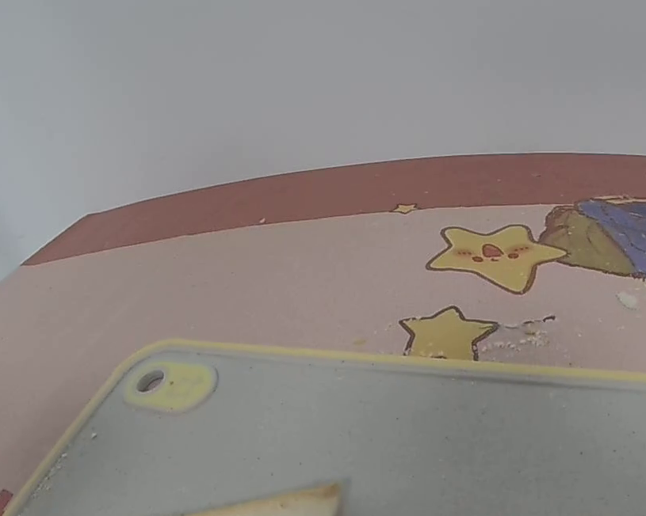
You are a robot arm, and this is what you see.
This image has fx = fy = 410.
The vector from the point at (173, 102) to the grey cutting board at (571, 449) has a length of 41.6 cm.
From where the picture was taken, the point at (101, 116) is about 42.5 cm away.
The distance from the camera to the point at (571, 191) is 22.9 cm.
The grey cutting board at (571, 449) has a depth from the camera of 8.9 cm.
